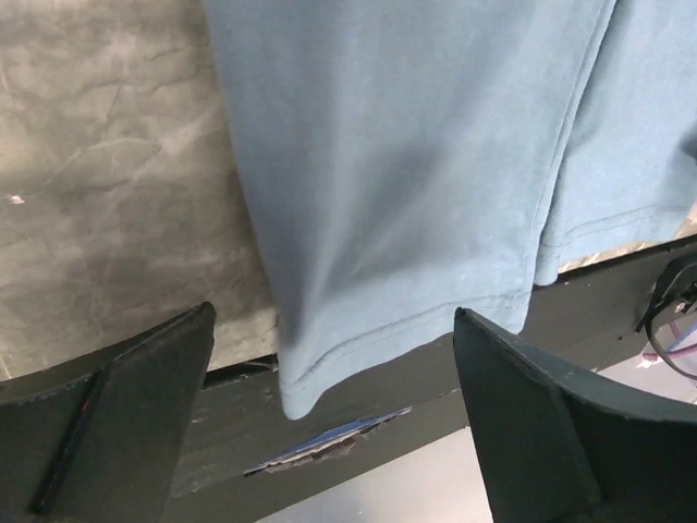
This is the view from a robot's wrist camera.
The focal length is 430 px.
how far in front of the tool tip is the teal fabric at pixel (403, 128), along the approach
Close to 4.6 cm.

Lateral offset direction of the teal fabric at pixel (403, 128) relative to the TCP: left or right?
I'm going with right.

